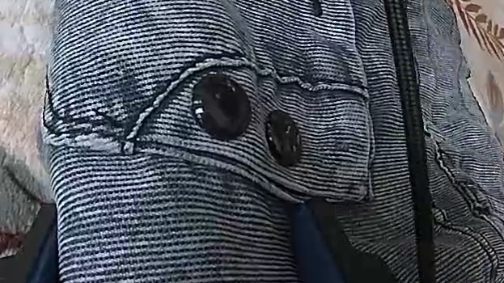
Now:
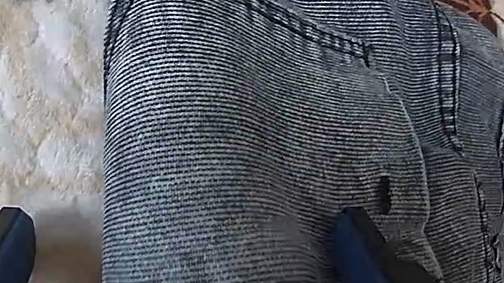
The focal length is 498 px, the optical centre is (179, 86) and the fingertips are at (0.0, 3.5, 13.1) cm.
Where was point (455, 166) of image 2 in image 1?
[374, 11]
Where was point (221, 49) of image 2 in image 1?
out of view
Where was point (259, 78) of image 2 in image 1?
out of view
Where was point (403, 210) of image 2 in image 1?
[332, 17]
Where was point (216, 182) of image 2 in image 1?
out of view
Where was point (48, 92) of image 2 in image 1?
out of view
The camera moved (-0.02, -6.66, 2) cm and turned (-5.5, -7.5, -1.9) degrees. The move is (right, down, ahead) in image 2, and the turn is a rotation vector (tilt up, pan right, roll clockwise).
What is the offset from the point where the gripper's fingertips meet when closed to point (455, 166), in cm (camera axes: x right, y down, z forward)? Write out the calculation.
In image 1: (374, 11)
Lens distortion: too large to triangulate
Estimated depth ~ 15.0 cm
Right of the camera ~ 9.5 cm
Down from the camera ~ 2.8 cm
Offset = (right, down, depth) - fingertips = (9.5, 2.8, 15.0) - (0.0, 3.5, 13.1) = (9.5, -0.7, 1.9) cm
Between the fingers? no
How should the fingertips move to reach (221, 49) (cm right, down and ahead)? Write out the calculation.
In image 1: out of view, so can't triangulate
Estimated depth ~ 11.7 cm
Right of the camera = (x - centre x) * depth / focal length = (221 - 179) * 11.7 / 498 = 1.0 cm
Down from the camera = (y - centre y) * depth / focal length = (49 - 86) * 11.7 / 498 = -0.9 cm
Offset = (right, down, depth) - fingertips = (1.0, -0.9, 11.7) - (0.0, 3.5, 13.1) = (1.0, -4.4, -1.4) cm
Between the fingers? no
